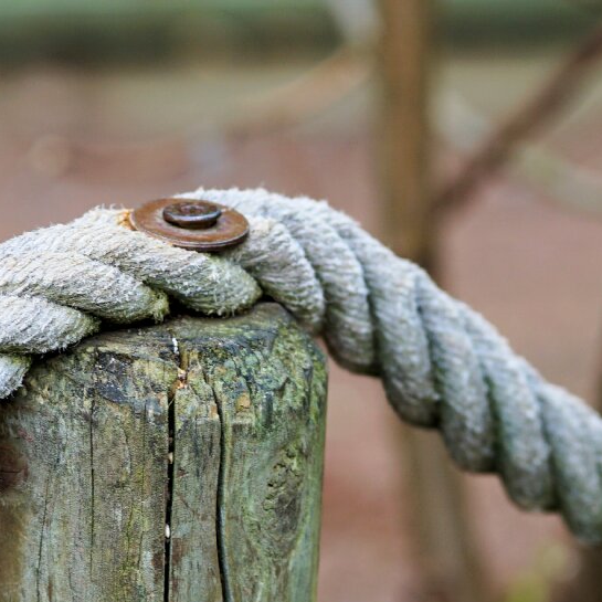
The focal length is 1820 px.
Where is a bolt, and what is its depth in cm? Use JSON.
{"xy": [191, 223], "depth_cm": 46.5}
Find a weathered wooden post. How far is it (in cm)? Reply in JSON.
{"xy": [128, 572], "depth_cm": 43.4}
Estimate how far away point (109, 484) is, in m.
0.43
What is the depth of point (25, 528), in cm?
43.6
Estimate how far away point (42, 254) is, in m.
0.44
